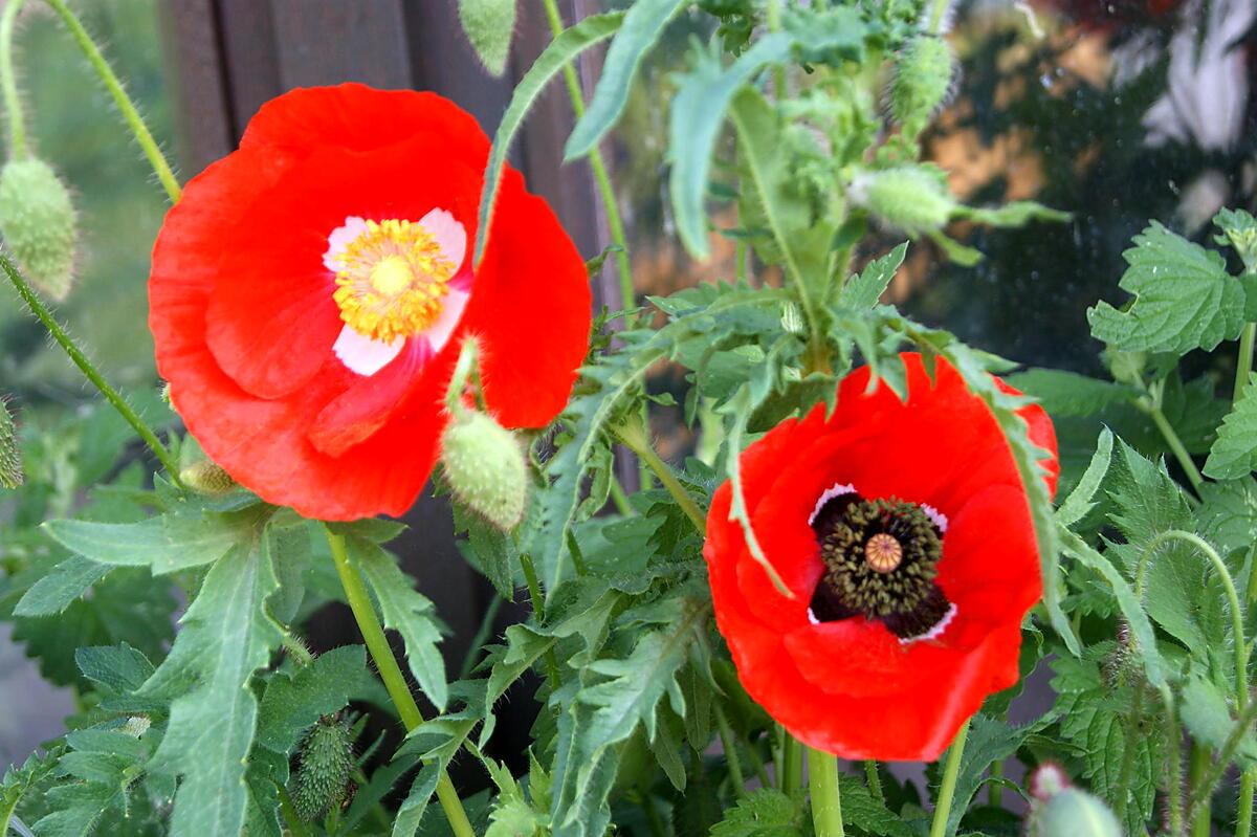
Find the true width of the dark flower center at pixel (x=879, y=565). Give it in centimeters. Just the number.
2.6
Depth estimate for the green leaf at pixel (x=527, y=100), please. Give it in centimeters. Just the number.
26.7
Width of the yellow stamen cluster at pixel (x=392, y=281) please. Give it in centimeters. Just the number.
2.3
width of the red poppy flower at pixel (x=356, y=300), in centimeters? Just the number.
7.0
